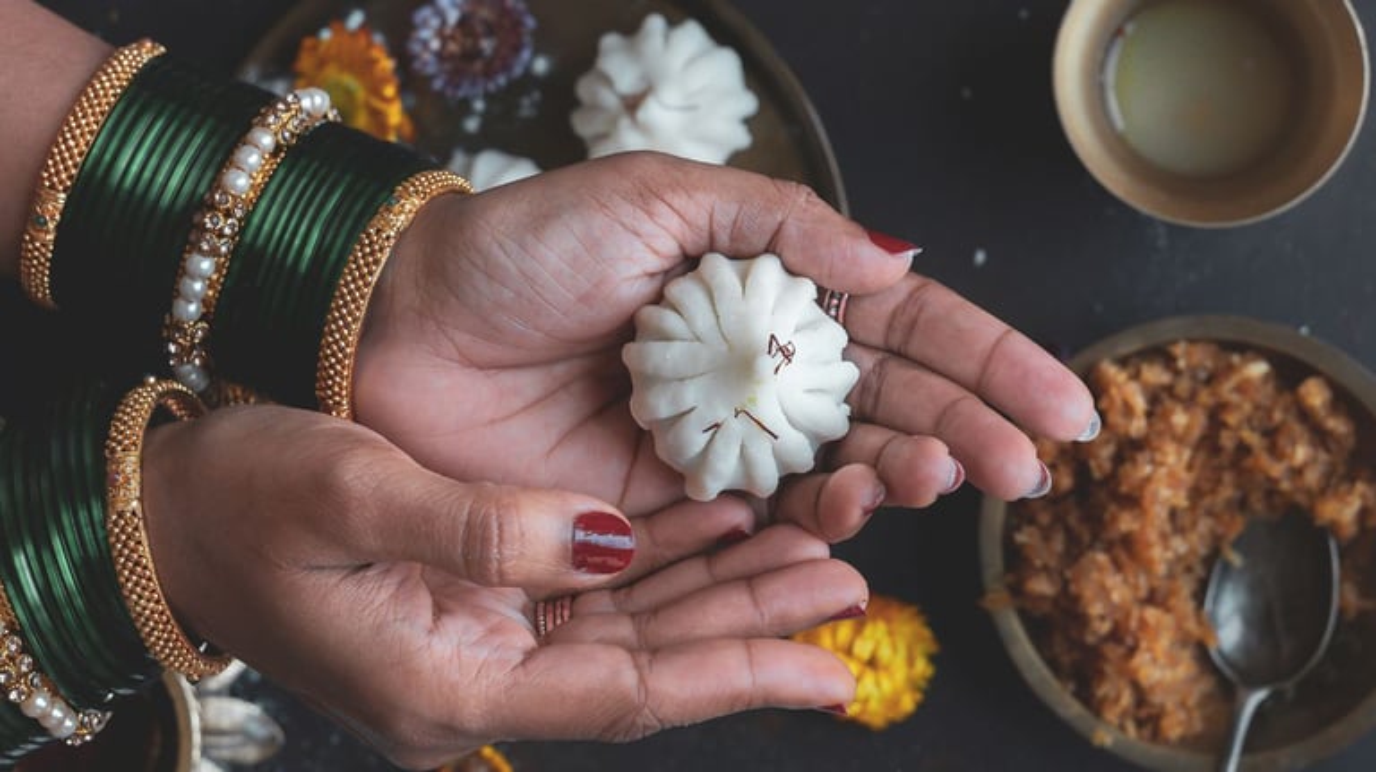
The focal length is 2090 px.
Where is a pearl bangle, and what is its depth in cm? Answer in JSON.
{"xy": [228, 224], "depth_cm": 44.2}
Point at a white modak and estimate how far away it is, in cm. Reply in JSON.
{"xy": [739, 375], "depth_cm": 43.7}
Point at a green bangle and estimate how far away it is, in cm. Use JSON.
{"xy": [149, 199], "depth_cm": 44.5}
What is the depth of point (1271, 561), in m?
0.526
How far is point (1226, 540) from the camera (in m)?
0.526
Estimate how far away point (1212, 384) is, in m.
0.518
